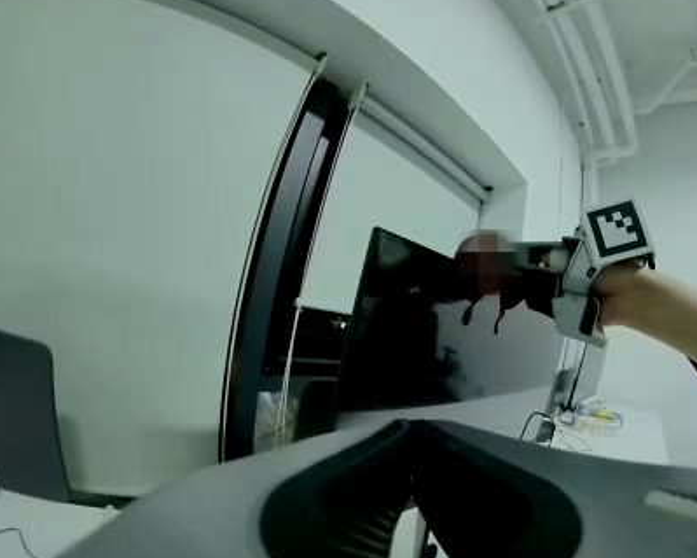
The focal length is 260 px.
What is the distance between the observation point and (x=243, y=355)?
63.4 centimetres

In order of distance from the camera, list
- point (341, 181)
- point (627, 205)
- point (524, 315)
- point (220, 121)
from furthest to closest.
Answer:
point (341, 181)
point (220, 121)
point (524, 315)
point (627, 205)

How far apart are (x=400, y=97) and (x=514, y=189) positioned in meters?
0.625

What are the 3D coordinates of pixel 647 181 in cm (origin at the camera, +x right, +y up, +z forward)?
(234.3, 87.1, 122.7)

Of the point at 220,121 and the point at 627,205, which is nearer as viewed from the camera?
the point at 627,205

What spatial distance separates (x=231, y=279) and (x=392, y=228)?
19.48 inches

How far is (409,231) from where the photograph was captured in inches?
34.11

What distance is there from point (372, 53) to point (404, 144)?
12.72 inches

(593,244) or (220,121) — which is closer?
(593,244)

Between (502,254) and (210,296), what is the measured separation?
1.782ft

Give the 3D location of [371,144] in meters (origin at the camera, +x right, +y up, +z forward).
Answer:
(0.058, 0.419, 0.778)

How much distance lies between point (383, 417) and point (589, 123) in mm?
2489

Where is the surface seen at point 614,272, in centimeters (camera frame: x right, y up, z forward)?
(26.6, 1.1, 18.4)

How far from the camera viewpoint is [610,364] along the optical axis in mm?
1268

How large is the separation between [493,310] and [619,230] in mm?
208

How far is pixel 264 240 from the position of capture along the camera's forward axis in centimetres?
65.9

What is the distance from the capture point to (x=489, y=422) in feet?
1.249

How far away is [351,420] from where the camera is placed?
0.252m

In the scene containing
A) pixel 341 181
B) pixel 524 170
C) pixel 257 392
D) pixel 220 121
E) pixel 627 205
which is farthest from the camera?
pixel 524 170

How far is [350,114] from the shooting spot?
0.717 metres

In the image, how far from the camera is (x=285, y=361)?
0.712 metres

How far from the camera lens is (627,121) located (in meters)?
1.091
